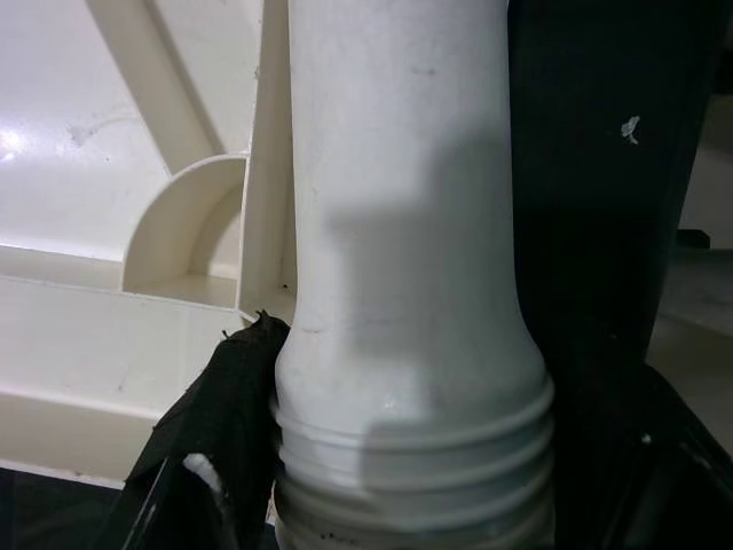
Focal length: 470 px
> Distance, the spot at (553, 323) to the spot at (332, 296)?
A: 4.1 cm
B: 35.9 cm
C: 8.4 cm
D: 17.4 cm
A: 4.1 cm
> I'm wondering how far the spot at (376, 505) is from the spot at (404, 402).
1.5 cm
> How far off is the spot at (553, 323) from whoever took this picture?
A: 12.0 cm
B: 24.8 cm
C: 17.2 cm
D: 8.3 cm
D: 8.3 cm
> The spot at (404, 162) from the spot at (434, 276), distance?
1.7 cm
